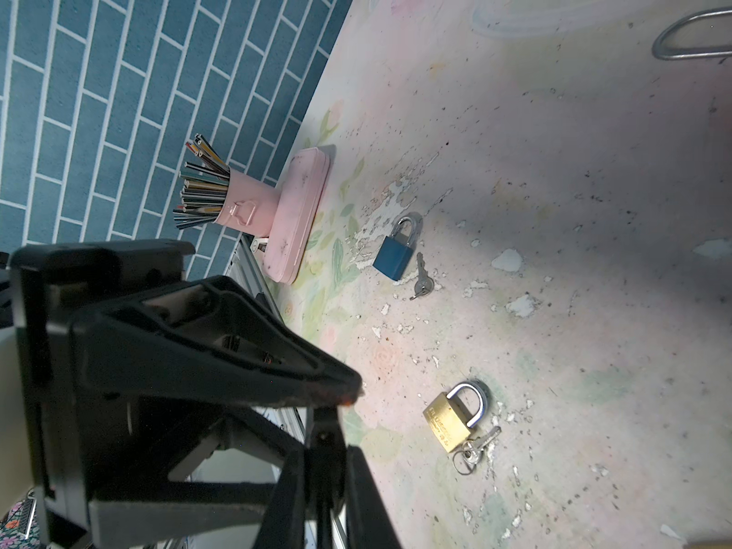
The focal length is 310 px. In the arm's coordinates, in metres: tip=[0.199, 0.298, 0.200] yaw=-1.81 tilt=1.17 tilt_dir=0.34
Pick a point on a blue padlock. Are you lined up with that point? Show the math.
Blue padlock: pixel (397, 248)
Where the gripper would land if lowered straight down: (548, 446)
Gap right in the picture ~ -0.086 m
Gap up in the picture ~ 0.170 m
Picture right, in the arm's axes = (cos(yaw), sin(yaw)) = (cos(-1.81), sin(-1.81)) = (-0.237, -0.972)
Picture up, in the arm's axes = (-sin(yaw), cos(yaw)) = (0.972, -0.237)
Move = gap right * picture right + gap up * picture up = -0.086 * (-0.237, -0.972) + 0.170 * (0.972, -0.237) = (0.186, 0.043) m
Goal = tip + move = (0.199, 0.298) + (0.186, 0.043) = (0.385, 0.341) m
Length of the move = sqrt(0.186**2 + 0.043**2) = 0.191 m
Lined up (within 0.02 m)? 0.191 >= 0.02, so no
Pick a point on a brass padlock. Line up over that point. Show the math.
Brass padlock: pixel (443, 414)
Where the gripper would land if lowered straight down: (548, 446)
Gap right in the picture ~ -0.066 m
Gap up in the picture ~ 0.020 m
Picture right, in the arm's axes = (cos(yaw), sin(yaw)) = (cos(-1.81), sin(-1.81)) = (-0.237, -0.972)
Picture up, in the arm's axes = (-sin(yaw), cos(yaw)) = (0.972, -0.237)
Move = gap right * picture right + gap up * picture up = -0.066 * (-0.237, -0.972) + 0.020 * (0.972, -0.237) = (0.035, 0.059) m
Goal = tip + move = (0.199, 0.298) + (0.035, 0.059) = (0.234, 0.357) m
Length of the move = sqrt(0.035**2 + 0.059**2) = 0.069 m
Already lined up (within 0.02 m)? 0.069 >= 0.02, so no
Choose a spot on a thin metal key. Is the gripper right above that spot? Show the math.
Thin metal key: pixel (425, 282)
Where the gripper would land if lowered straight down: (548, 446)
Gap right in the picture ~ -0.068 m
Gap up in the picture ~ 0.132 m
Picture right, in the arm's axes = (cos(yaw), sin(yaw)) = (cos(-1.81), sin(-1.81)) = (-0.237, -0.972)
Picture up, in the arm's axes = (-sin(yaw), cos(yaw)) = (0.972, -0.237)
Move = gap right * picture right + gap up * picture up = -0.068 * (-0.237, -0.972) + 0.132 * (0.972, -0.237) = (0.144, 0.035) m
Goal = tip + move = (0.199, 0.298) + (0.144, 0.035) = (0.343, 0.333) m
Length of the move = sqrt(0.144**2 + 0.035**2) = 0.148 m
Lined up (within 0.02 m)? 0.148 >= 0.02, so no
